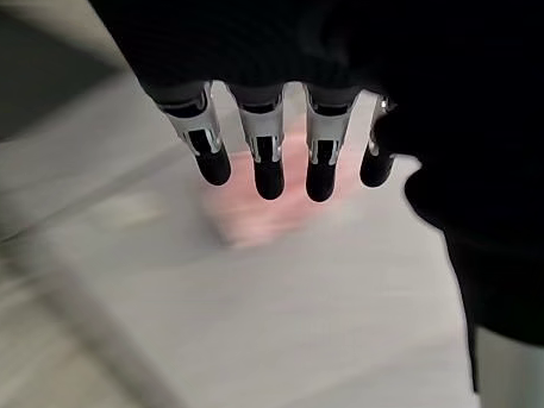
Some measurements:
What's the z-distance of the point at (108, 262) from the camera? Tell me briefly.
That's 98.3 cm.
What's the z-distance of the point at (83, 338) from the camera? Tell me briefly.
That's 103.9 cm.
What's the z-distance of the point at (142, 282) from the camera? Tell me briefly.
That's 99.6 cm.
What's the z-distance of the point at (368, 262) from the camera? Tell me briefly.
That's 96.5 cm.
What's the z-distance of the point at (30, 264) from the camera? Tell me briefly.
That's 98.7 cm.
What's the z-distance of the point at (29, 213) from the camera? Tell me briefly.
That's 95.6 cm.
